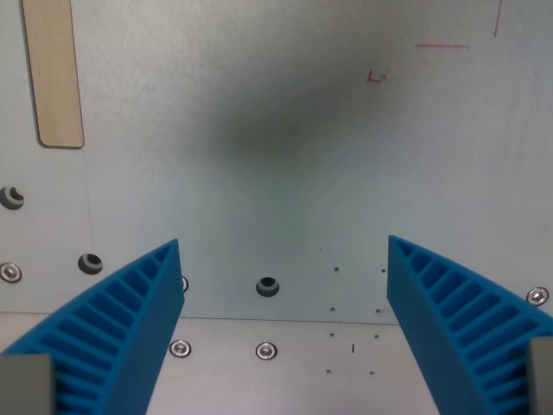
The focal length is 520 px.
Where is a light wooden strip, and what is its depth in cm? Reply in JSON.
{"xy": [54, 73], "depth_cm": 33.8}
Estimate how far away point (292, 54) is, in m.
0.334
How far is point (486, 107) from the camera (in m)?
0.351
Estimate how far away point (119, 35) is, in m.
0.329
